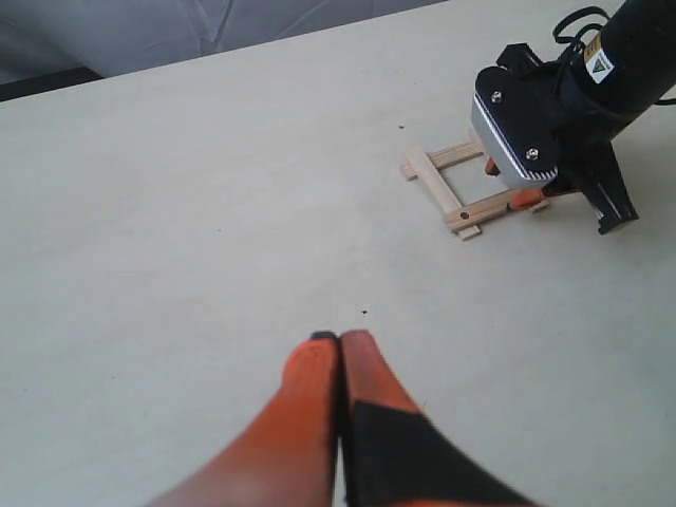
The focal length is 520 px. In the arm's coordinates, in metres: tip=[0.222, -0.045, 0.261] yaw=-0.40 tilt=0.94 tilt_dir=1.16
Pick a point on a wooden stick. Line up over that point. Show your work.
Wooden stick: pixel (439, 189)
Where the gripper would land: (332, 504)
Offset right in the image ≈ 0.102 m
Offset up in the image ≈ 0.269 m
Image right, in the arm's axes = (cos(yaw), sin(yaw)) = (cos(-0.40), sin(-0.40)) = (0.921, -0.389)
Image up, in the arm's axes = (-sin(yaw), cos(yaw)) = (0.389, 0.921)
Move = offset right × image right + offset up × image up = 0.102 × (0.921, -0.389) + 0.269 × (0.389, 0.921) = (0.199, 0.208) m
Target = tip + move = (0.222, -0.045) + (0.199, 0.208) = (0.421, 0.163) m
Length of the move = √(0.199² + 0.208²) = 0.288 m
Lined up to begin with (within 0.02 m)? 0.288 ≥ 0.02, so no
